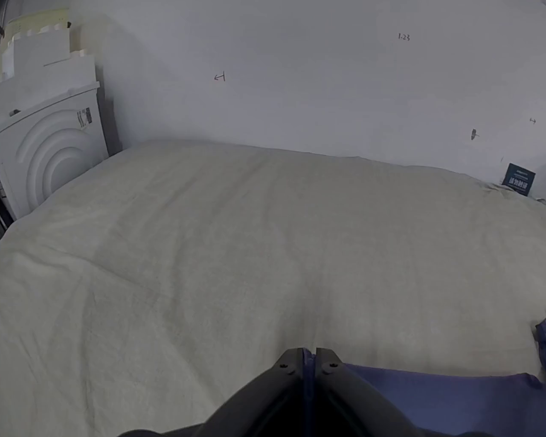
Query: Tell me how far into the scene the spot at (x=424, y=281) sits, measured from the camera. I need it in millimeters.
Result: About 319 mm.
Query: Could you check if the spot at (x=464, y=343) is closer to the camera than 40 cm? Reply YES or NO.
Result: YES.
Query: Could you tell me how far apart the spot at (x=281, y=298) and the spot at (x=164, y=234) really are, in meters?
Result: About 0.257 m.
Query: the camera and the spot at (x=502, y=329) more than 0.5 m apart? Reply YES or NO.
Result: NO.
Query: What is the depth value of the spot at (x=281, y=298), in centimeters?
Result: About 30.8 cm.
